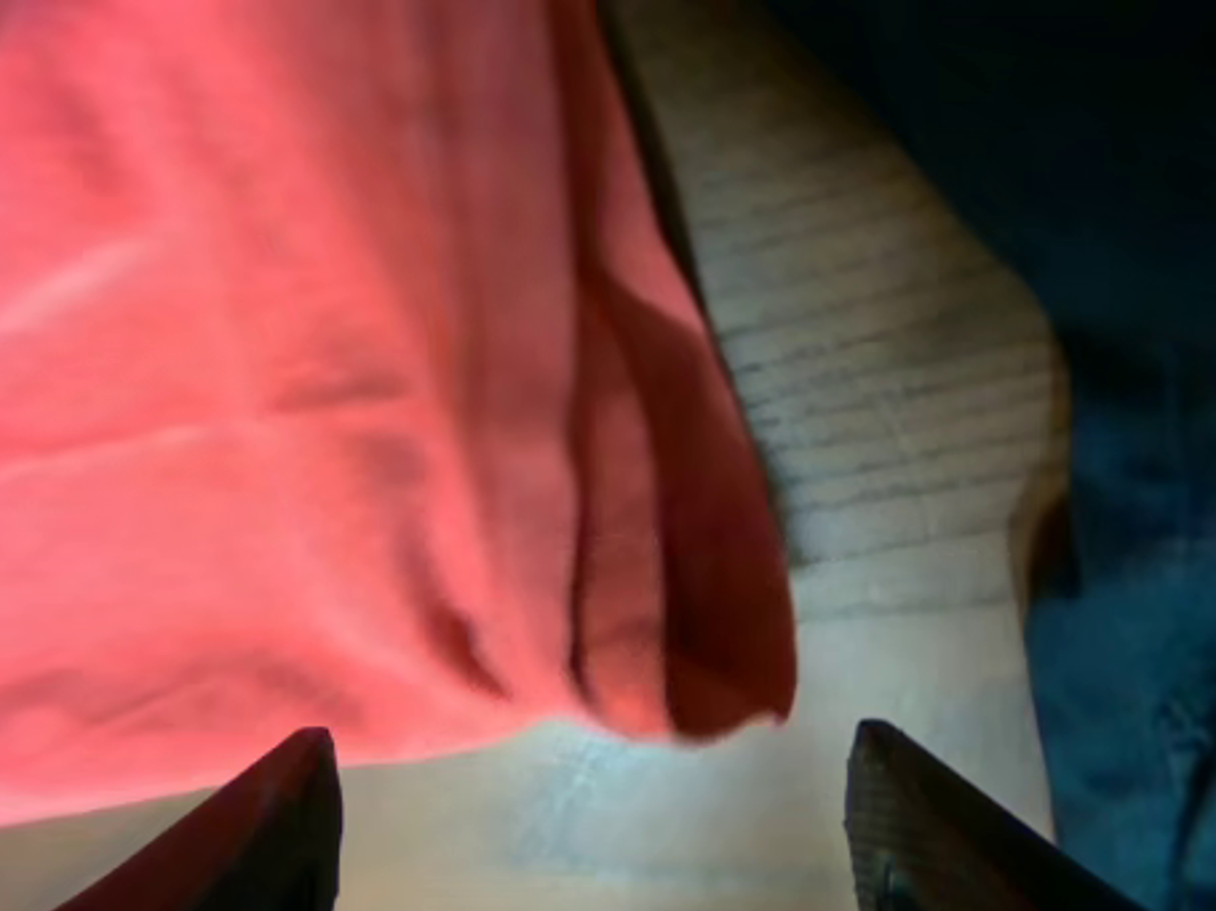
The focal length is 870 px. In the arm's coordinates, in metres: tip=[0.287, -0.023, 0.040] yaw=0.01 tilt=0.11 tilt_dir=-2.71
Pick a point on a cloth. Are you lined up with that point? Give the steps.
Cloth: pixel (1187, 150)
Going straight down, the gripper lands at: (615, 580)
Offset right in the picture: about 0.058 m
Offset up in the picture: about 0.063 m
Picture right, in the arm's axes = (cos(yaw), sin(yaw)) = (cos(0.01), sin(0.01)) = (1.000, 0.010)
Picture up, in the arm's axes = (-sin(yaw), cos(yaw)) = (-0.010, 1.000)
Move = offset right * picture right + offset up * picture up = 0.058 * (1.000, 0.010) + 0.063 * (-0.010, 1.000) = (0.057, 0.064) m
New position = tip + move = (0.287, -0.023) + (0.057, 0.064) = (0.344, 0.041) m
Length of the move = sqrt(0.057^2 + 0.064^2) = 0.086 m
Lined up (within 0.02 m)? 0.086 >= 0.02, so no
